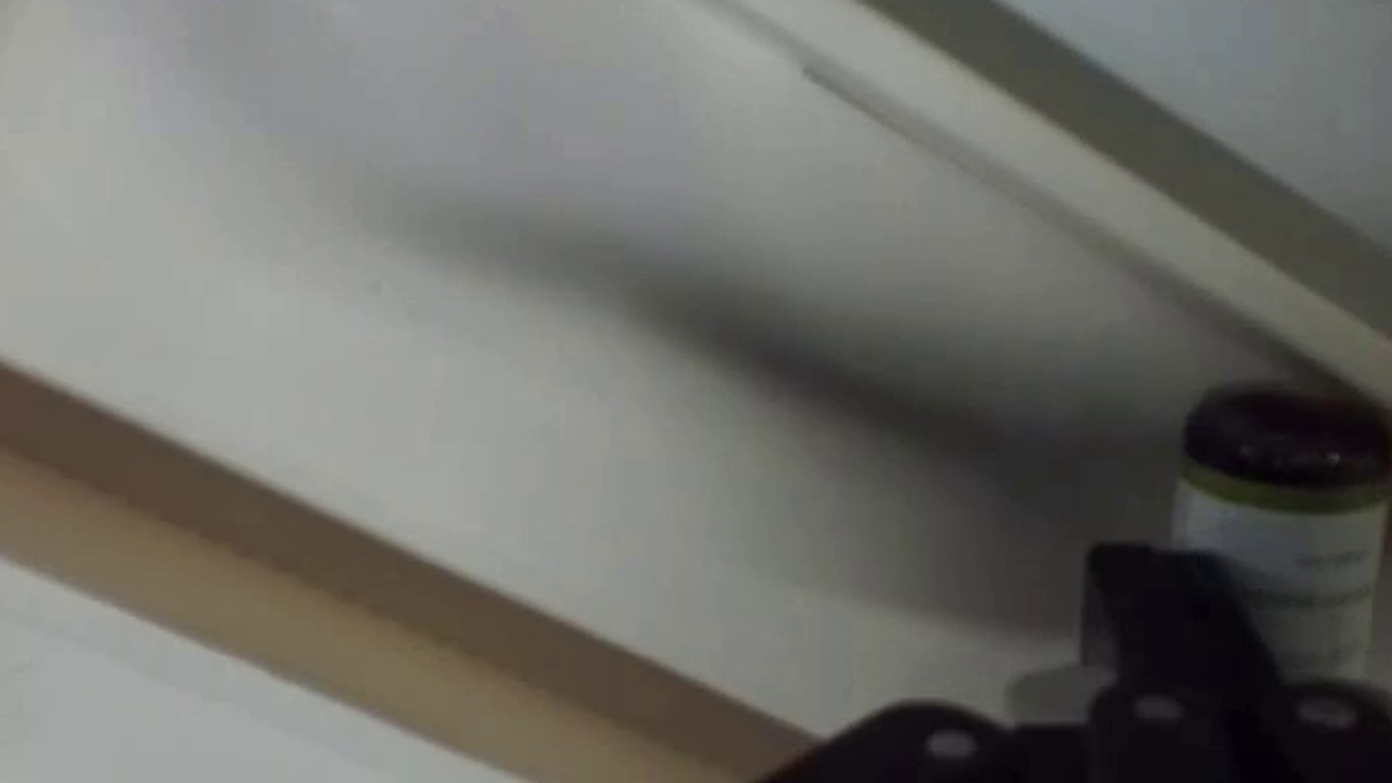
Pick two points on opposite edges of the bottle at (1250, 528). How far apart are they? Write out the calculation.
Actual size: about 2.4 cm
Edge pixels: (1174, 519), (1382, 545)
Size in the image = sqrt((1382 - 1174)^2 + (545 - 519)^2) = 210 px
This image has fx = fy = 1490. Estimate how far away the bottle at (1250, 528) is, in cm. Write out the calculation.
Depth = focal length * actual size / size in the image = 1490 * 2.4 / 210 = 17.0 cm
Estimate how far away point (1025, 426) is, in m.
0.185
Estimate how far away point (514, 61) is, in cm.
16.1
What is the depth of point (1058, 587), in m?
0.193
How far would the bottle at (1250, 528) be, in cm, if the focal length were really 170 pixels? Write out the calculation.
Depth = focal length * actual size / size in the image = 170 * 2.4 / 210 = 1.9 cm
